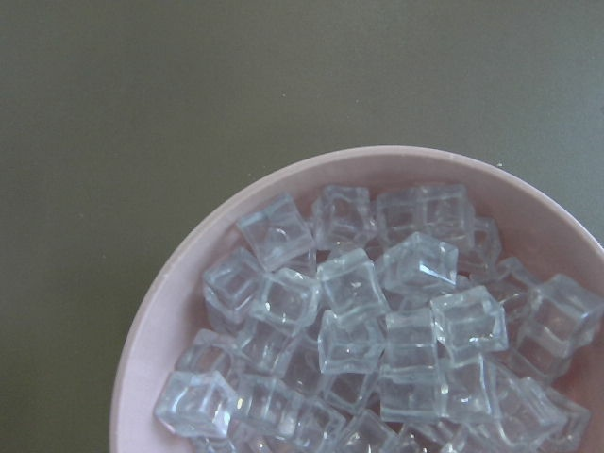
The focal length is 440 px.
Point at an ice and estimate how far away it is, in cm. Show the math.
Position in the image: (277, 233)
Endpoints: (252, 247), (302, 218)
Span in the image = √((302 − 252)² + (247 − 218)²) = 58 px
Real span ≈ 2.5 cm
Depth = focal length × real span / span in the image = 440 × 2.5 / 58 = 19.0 cm
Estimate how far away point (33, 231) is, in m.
0.251
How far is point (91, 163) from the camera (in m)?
0.257
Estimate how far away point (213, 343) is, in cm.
20.7
